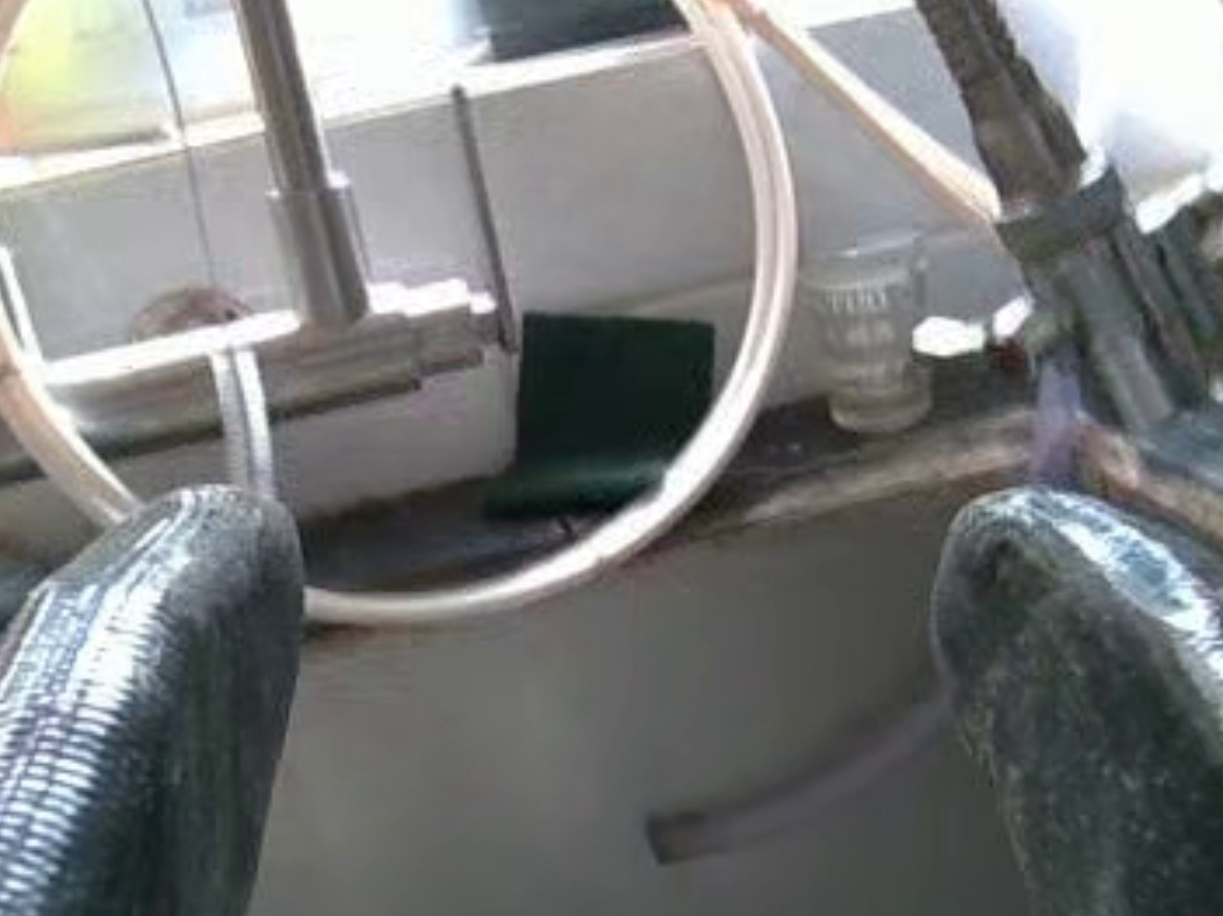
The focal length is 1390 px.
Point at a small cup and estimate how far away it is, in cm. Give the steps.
Pixel: (865, 287)
Edges: (859, 246), (896, 431)
Span in pixels = √((896 - 859)² + (431 - 246)²) = 189 px
Actual span ≈ 6.1 cm
Depth = focal length · actual span / span in pixels = 1390 · 6.1 / 189 = 44.9 cm
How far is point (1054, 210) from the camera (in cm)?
26.7
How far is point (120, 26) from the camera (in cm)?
41.5
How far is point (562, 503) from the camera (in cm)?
42.7
